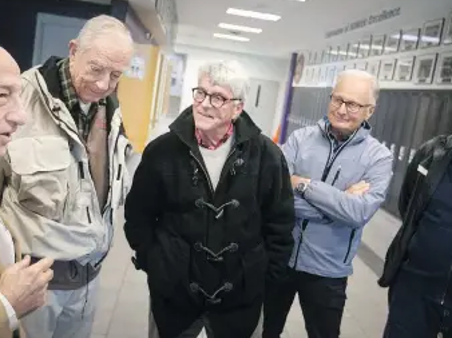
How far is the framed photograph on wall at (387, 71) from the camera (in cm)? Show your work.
Endpoints: (389, 59), (385, 81)
Actual size ≈ 34.1 cm
Apparent size = √((389 - 385)² + (81 - 59)²) = 22 px
Focal length ≈ 410 px
Depth = focal length · actual size / apparent size = 410 · 34.1 / 22 = 635.5 cm
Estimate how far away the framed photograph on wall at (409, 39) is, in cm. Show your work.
Endpoints: (409, 28), (409, 50)
Actual size ≈ 30.0 cm
Apparent size = 50 - 28 = 22 px
Depth = focal length · actual size / apparent size = 410 · 30.0 / 22 = 559.1 cm
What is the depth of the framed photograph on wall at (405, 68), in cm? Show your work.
Endpoints: (406, 56), (402, 81)
Actual size ≈ 35.2 cm
Apparent size = √((406 - 402)² + (81 - 56)²) = 25 px
Depth = focal length · actual size / apparent size = 410 · 35.2 / 25 = 577.3 cm
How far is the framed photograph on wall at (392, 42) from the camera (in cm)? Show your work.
Endpoints: (400, 30), (383, 53)
Actual size ≈ 43.1 cm
Apparent size = √((400 - 383)² + (53 - 30)²) = 29 px
Depth = focal length · actual size / apparent size = 410 · 43.1 / 29 = 609.3 cm
